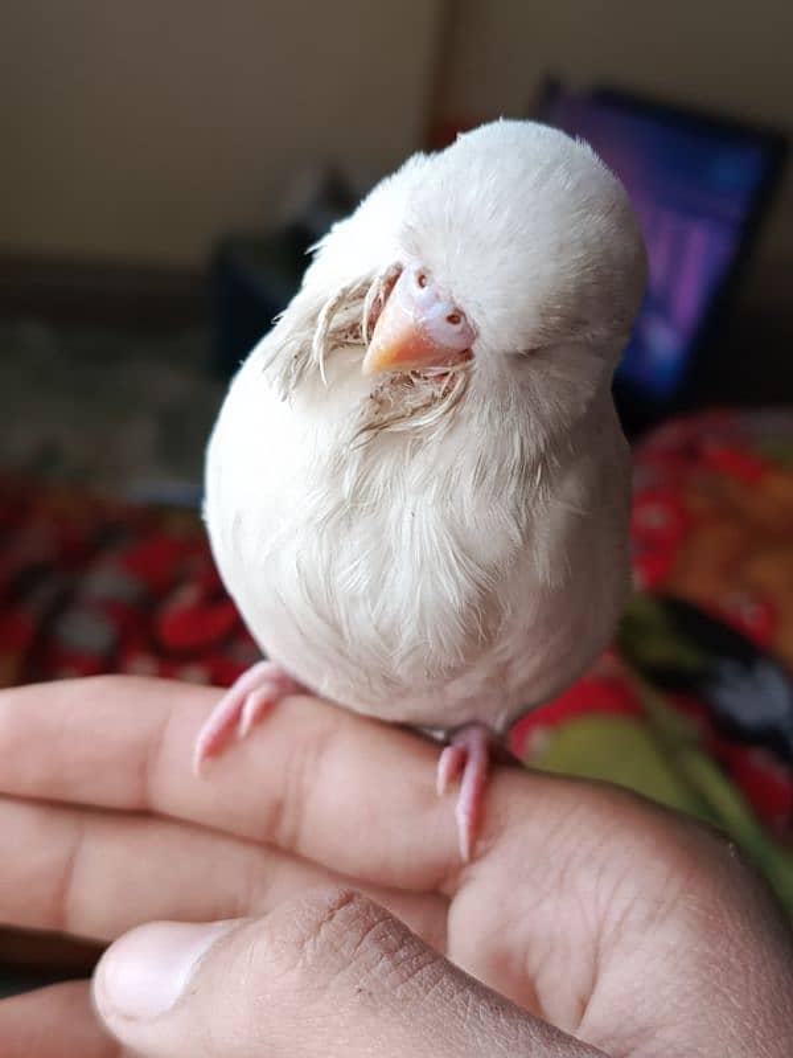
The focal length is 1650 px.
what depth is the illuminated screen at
approximately 1.076 m
